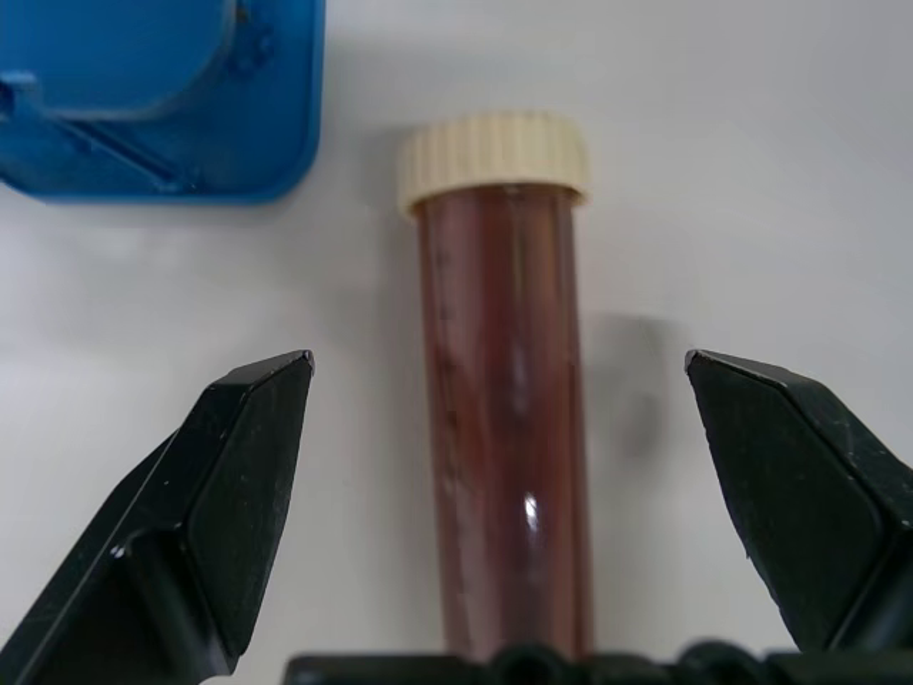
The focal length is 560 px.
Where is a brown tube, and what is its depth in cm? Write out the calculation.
Pixel: (507, 428)
Endpoints: (428, 386), (579, 385)
Span in the image = √((579 - 428)² + (386 - 385)²) = 151 px
Actual span ≈ 2.7 cm
Depth = focal length × actual span / span in the image = 560 × 2.7 / 151 = 10.0 cm
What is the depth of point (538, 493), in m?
0.094
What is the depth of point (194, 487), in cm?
6.2
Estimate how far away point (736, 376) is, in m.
0.086
